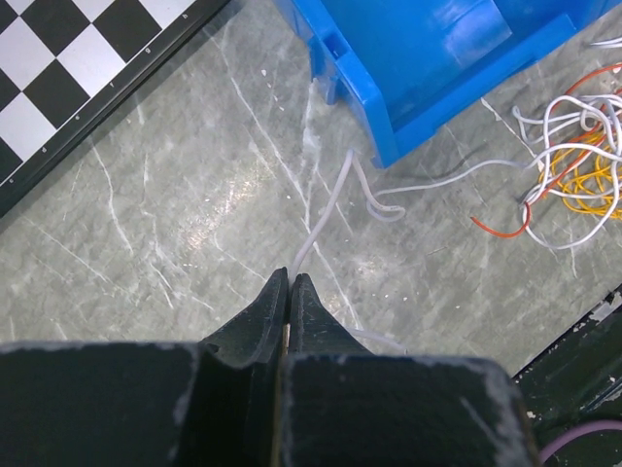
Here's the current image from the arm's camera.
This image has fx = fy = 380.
depth to the blue bin seen at x=437, y=58 (metres):
0.279
camera-to-point at x=417, y=223 distance (metres):
0.303
distance between the point at x=537, y=114 and the blue bin seen at x=437, y=58 (metres):
0.089
distance from camera to the point at x=423, y=251 (metres):
0.306
depth of the point at x=348, y=309 (metres):
0.316
the point at x=316, y=89 distance from lens (metres):
0.288
